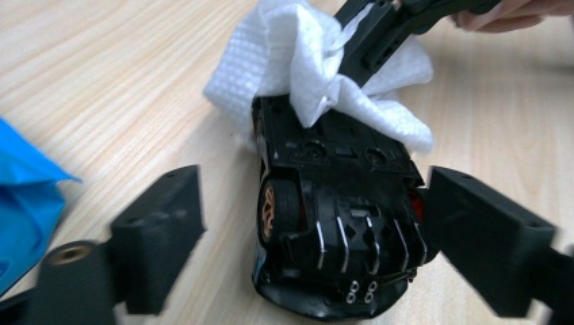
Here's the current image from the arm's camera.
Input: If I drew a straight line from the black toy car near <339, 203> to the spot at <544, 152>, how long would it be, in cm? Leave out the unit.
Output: 18.9
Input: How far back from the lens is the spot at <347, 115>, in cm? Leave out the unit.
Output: 11.5
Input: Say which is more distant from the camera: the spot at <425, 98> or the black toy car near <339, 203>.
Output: spot at <425, 98>
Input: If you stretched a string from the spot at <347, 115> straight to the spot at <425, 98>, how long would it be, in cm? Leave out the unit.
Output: 11.9
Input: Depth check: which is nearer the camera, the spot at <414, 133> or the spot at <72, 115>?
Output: spot at <414, 133>
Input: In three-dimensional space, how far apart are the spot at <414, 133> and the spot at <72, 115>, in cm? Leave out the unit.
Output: 17.2
